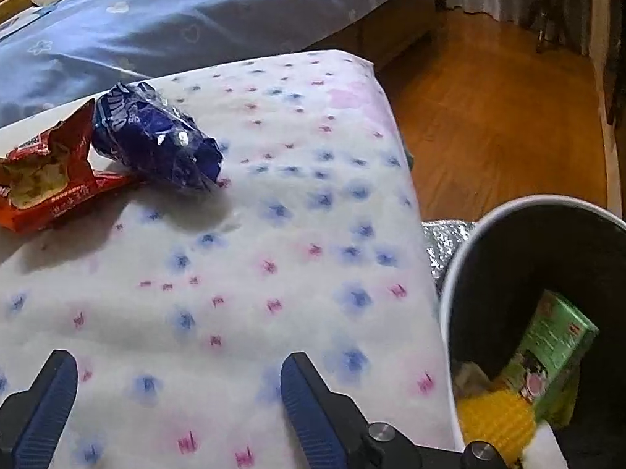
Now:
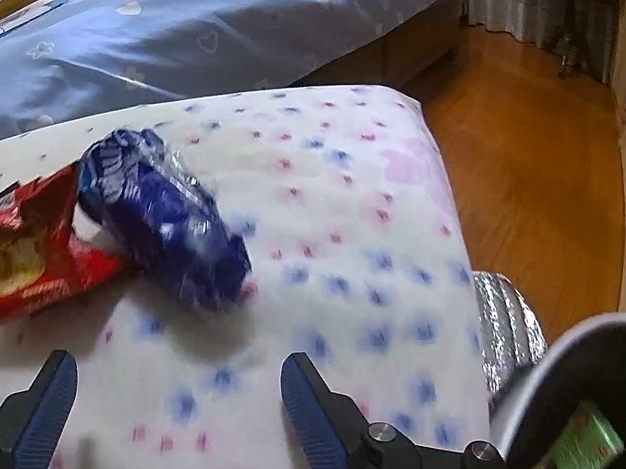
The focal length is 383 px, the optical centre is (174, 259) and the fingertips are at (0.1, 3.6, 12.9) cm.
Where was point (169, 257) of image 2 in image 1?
[162, 152]
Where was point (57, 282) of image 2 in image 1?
[78, 187]
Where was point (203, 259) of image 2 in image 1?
[186, 149]
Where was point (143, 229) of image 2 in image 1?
[142, 141]
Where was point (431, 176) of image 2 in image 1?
[368, 104]
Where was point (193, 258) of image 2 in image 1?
[179, 149]
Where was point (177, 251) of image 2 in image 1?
[167, 145]
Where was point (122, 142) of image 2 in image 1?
[124, 90]
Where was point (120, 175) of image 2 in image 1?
[124, 112]
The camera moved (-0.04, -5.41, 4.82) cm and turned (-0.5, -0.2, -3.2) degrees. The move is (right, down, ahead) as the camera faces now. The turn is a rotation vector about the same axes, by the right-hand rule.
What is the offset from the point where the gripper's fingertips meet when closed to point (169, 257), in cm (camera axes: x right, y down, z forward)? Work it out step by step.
In image 1: (162, 152)
Lens distortion: small
With the camera's turn undone = (162, 152) rotated by (0.5, 0.2, 3.2) degrees = (169, 148)
Parallax in y = 148 - 257 = -109 px
Pixels from centre = 148 - 259 = -111 px
Depth = (focal length × move down - pixels from centre × move ahead) / parallax = (383 × (-5.41) - (-111) × 4.82) / (-109) = (-2072.03 - (-535.02)) / (-109) = -1537.01 / (-109) = 14.1 cm
Right of the camera = (x - centre x) × depth / focal length = (169 - 174) × 14.1 / 383 = -0.2 cm
Down from the camera = (y - centre y) × depth / focal length = (257 - 259) × 14.1 / 383 = -0.1 cm
Offset = (right, down, depth) - fingertips = (-0.2, -0.1, 14.1) - (0.1, 3.6, 12.9) = (-0.3, -3.7, 1.2) cm
If I closed now, would that point be between the fingertips? no
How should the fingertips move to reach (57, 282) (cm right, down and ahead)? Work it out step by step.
In image 1: (78, 187)
Lens distortion: small
With the camera's turn undone = (78, 187) rotated by (0.5, 0.2, 3.2) degrees = (84, 178)
Parallax in y = 178 - 282 = -104 px
Pixels from centre = 178 - 259 = -81 px
Depth = (focal length × move down - pixels from centre × move ahead) / parallax = (383 × (-5.41) - (-81) × 4.82) / (-104) = (-2072.03 - (-390.42)) / (-104) = -1681.61 / (-104) = 16.2 cm
Right of the camera ≈ -5.1 cm
Down from the camera ≈ 1.0 cm
Offset = (right, down, depth) - fingertips = (-5.1, 1.0, 16.2) - (0.1, 3.6, 12.9) = (-5.2, -2.6, 3.3) cm
If I closed now, would that point be between the fingertips? no
